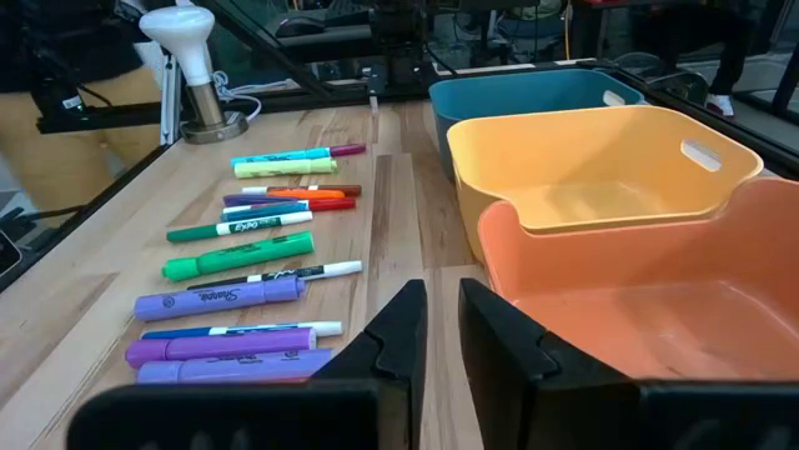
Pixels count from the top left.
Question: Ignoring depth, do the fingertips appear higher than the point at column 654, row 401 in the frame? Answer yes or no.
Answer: yes

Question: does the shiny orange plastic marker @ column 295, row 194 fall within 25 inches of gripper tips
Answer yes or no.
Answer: yes

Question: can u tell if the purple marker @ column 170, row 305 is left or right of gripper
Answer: left

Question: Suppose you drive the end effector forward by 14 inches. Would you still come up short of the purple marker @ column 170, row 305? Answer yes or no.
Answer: no

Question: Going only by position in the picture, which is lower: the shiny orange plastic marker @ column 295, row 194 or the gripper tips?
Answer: the gripper tips

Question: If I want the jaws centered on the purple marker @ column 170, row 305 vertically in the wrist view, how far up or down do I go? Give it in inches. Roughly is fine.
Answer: 4 inches down

